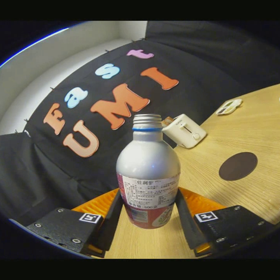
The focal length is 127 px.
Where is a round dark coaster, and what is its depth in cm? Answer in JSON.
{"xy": [238, 166], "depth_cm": 23.4}
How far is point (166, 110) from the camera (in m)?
0.913
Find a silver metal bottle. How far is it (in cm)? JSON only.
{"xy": [148, 163], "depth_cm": 10.0}
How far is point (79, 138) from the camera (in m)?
0.988
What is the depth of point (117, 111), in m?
0.932
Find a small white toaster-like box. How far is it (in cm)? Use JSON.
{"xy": [185, 131], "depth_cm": 55.4}
